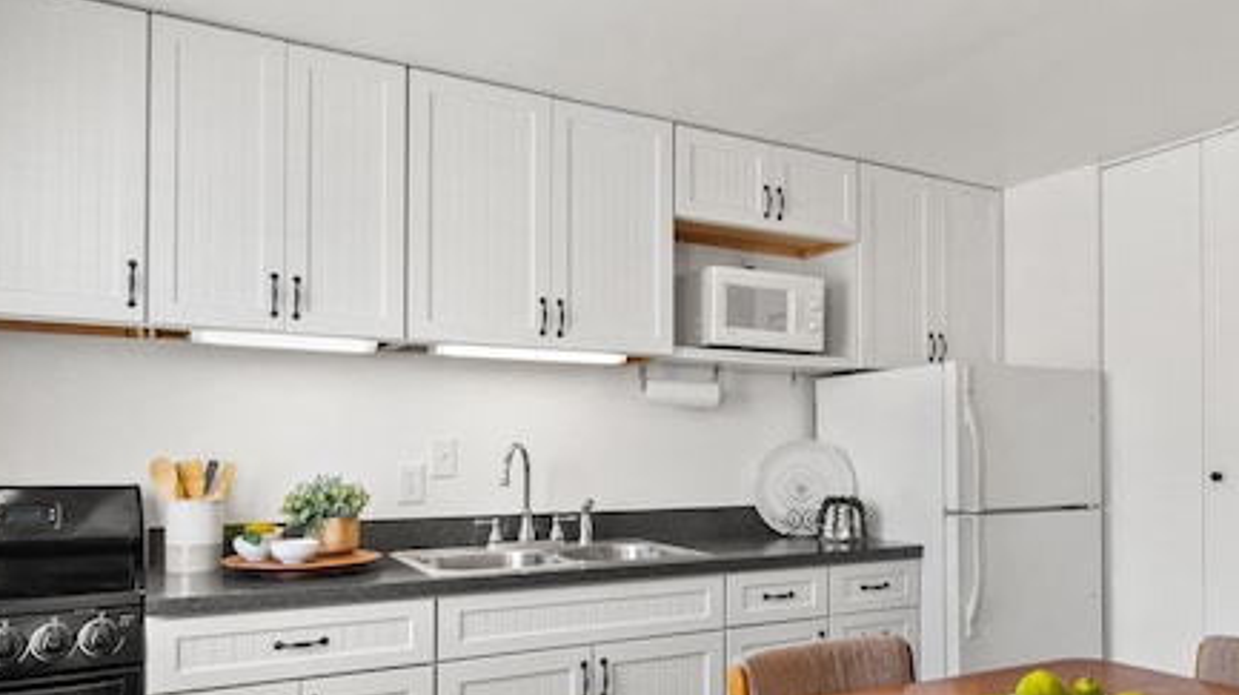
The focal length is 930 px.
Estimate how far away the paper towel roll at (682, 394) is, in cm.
338.4
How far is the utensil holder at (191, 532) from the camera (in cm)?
247.7
